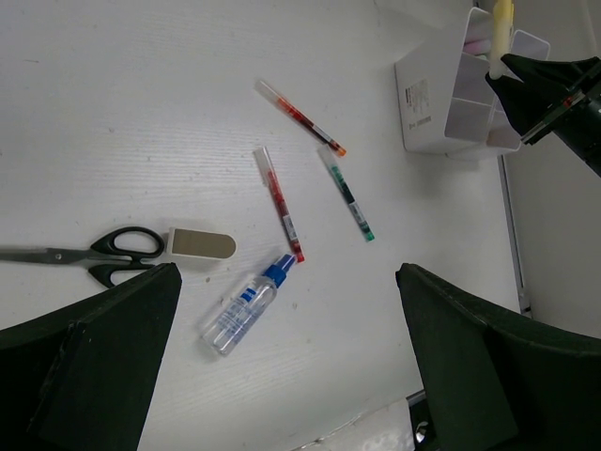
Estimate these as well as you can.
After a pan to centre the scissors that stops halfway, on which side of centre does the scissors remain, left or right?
Left.
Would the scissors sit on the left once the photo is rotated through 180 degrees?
No.
